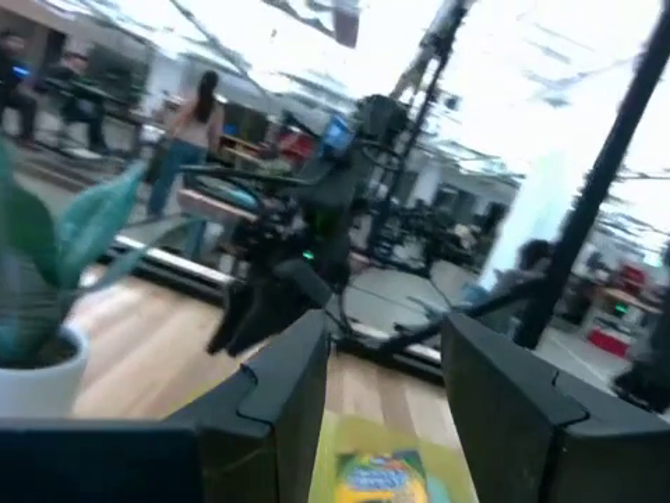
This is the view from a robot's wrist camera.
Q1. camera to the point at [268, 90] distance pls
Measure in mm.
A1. I'd say 4655mm.

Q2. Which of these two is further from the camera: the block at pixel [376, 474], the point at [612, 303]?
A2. The farther one is the point at [612, 303].

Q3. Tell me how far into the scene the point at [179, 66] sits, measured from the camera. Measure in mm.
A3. The camera is 4671mm from the point at [179, 66].

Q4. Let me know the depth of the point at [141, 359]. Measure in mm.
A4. 512mm or so.

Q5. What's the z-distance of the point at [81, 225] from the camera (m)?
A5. It's 0.342m away.

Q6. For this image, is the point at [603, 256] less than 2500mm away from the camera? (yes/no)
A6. No

